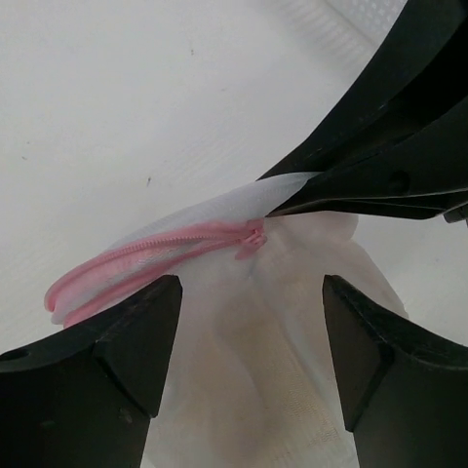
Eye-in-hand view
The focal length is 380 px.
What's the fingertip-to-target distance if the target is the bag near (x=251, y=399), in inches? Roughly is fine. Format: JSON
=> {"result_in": 7}
